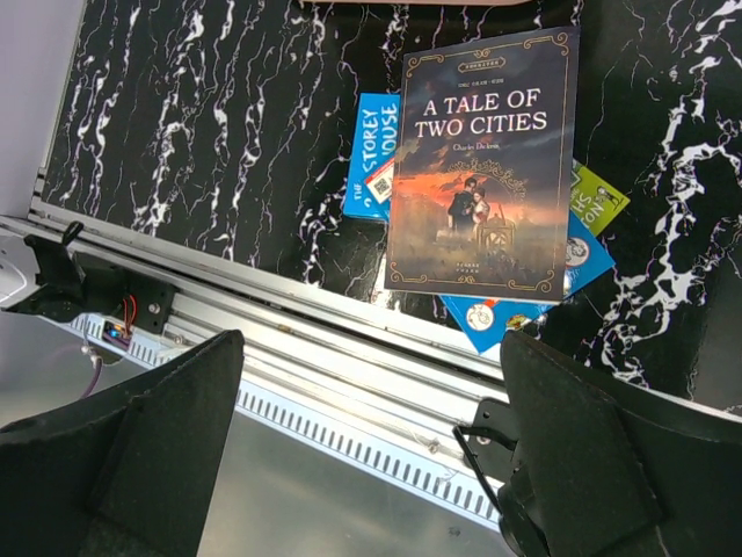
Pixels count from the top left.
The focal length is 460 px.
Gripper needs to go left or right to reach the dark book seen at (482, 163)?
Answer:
Right, no doubt.
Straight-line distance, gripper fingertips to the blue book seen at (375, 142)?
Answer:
The fingertips are 36.6 centimeters from the blue book seen at (375, 142).
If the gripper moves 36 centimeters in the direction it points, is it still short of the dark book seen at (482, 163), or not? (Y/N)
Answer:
N
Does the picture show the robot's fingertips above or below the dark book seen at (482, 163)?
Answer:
The robot's fingertips appear below the dark book seen at (482, 163) in the picture.
